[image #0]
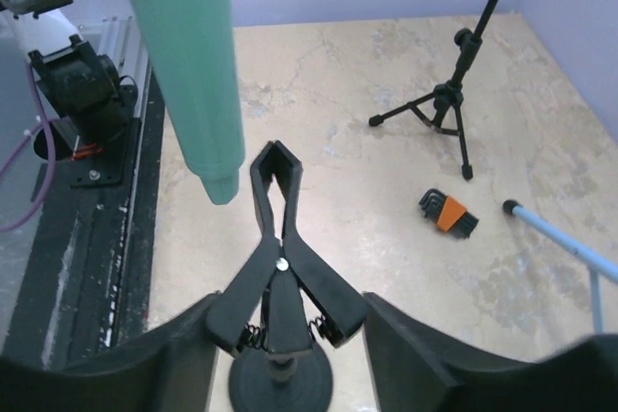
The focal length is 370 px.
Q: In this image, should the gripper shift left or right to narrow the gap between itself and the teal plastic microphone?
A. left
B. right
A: A
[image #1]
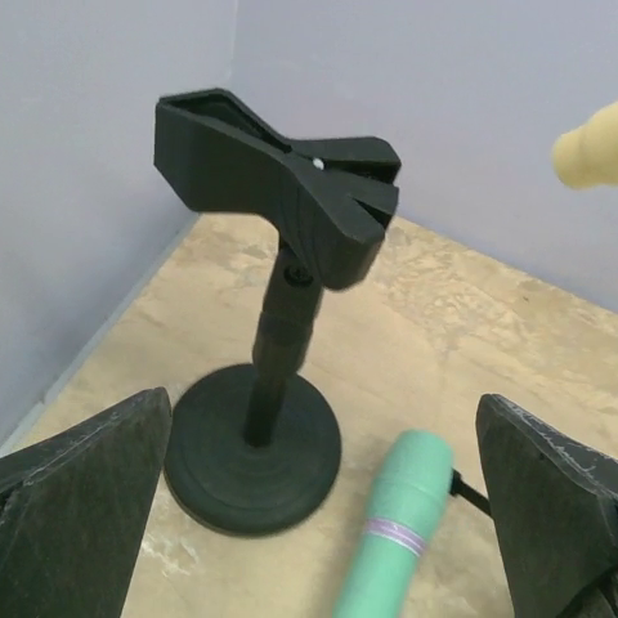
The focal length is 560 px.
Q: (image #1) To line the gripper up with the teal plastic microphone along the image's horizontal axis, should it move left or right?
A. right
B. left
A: A
